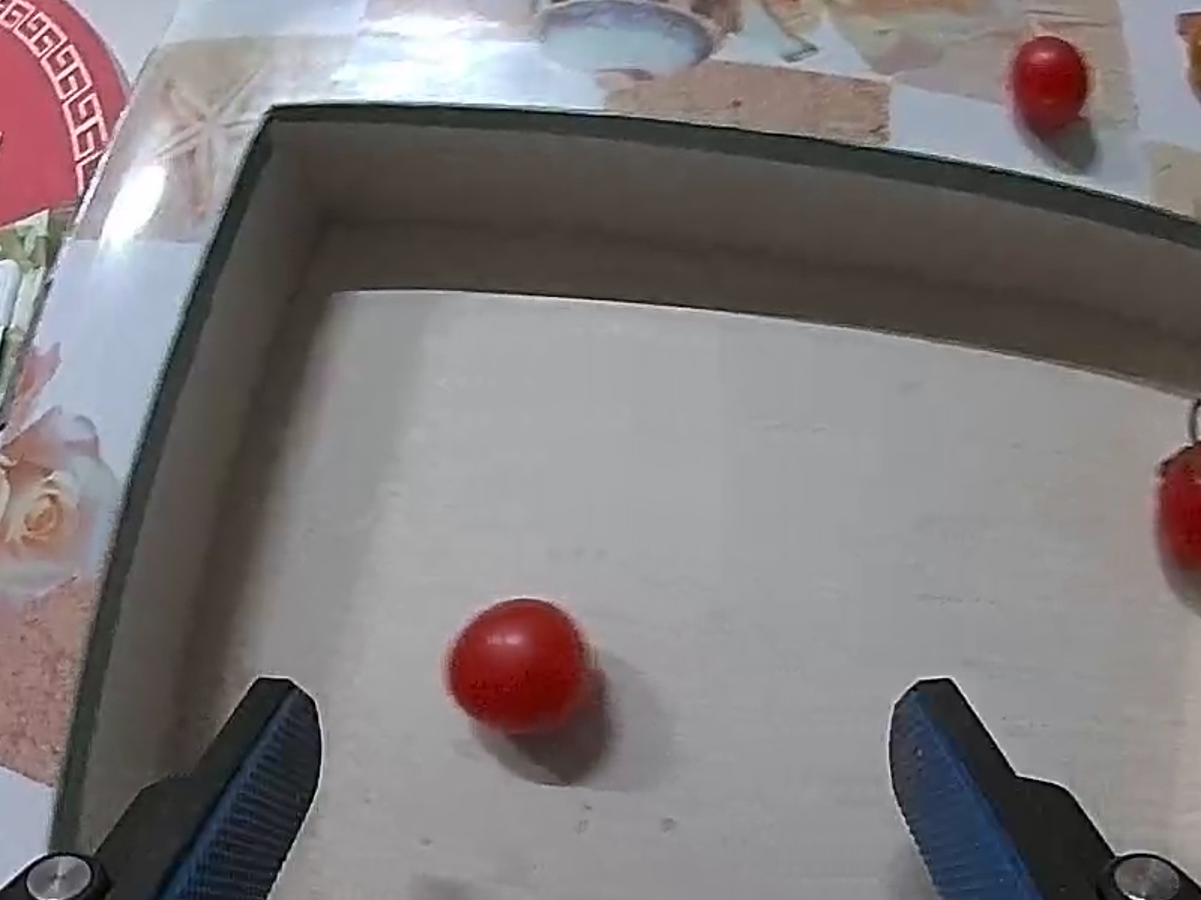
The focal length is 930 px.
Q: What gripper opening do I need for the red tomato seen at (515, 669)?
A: 0.9 inches wide.
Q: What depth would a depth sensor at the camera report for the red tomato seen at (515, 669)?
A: 5.6 inches, roughly.
